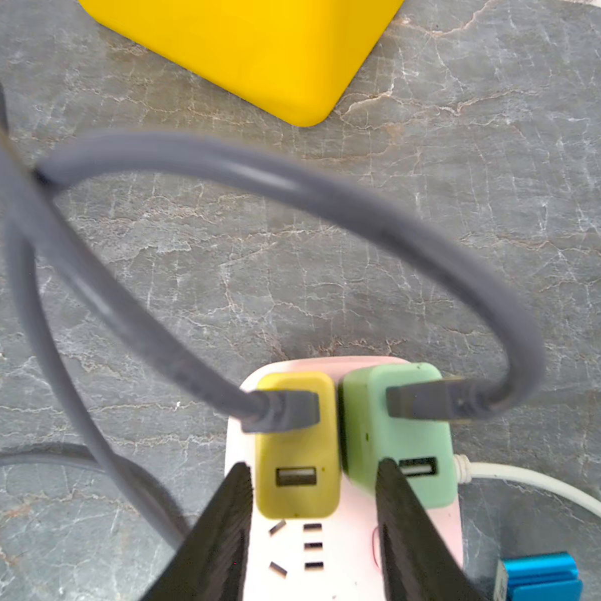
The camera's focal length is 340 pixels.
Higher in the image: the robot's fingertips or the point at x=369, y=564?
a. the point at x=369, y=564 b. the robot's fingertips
b
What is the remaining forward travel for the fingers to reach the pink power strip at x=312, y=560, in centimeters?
1.1 cm.
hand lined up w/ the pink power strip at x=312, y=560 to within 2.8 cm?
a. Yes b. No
b
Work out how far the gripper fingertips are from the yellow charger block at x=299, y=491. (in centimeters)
0.8 cm.
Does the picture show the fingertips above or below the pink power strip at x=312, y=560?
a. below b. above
b
